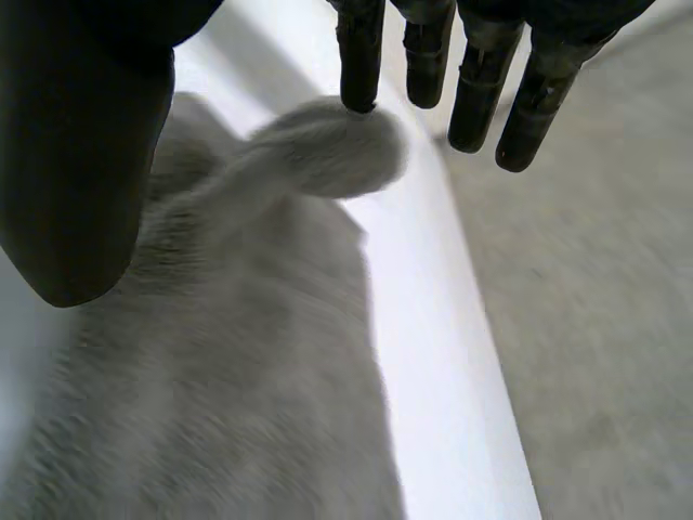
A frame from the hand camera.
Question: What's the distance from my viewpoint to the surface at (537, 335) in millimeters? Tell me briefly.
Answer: I'd estimate 656 millimeters.

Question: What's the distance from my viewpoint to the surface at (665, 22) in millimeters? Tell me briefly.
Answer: I'd estimate 713 millimeters.

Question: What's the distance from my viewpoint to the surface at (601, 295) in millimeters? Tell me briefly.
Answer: I'd estimate 624 millimeters.

